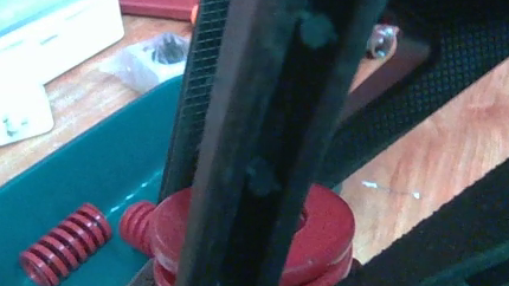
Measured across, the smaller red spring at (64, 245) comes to 0.03 m.
